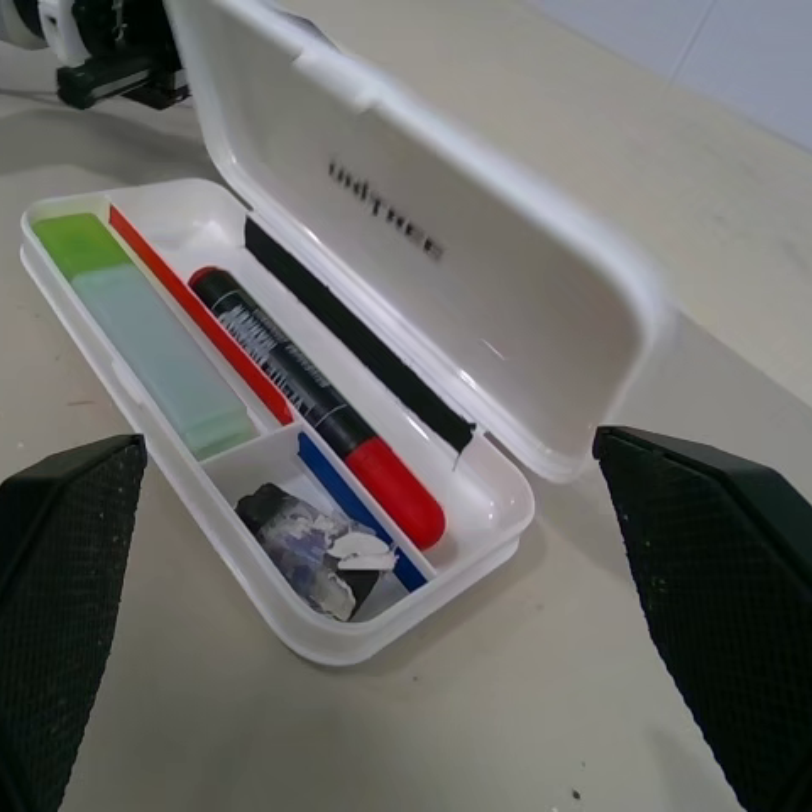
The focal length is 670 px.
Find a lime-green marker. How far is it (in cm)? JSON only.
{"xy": [198, 401], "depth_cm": 21.1}
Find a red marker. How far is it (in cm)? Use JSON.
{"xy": [334, 418], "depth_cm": 21.7}
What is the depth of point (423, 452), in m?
0.229
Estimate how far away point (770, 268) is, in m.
0.383
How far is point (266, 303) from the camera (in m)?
0.266
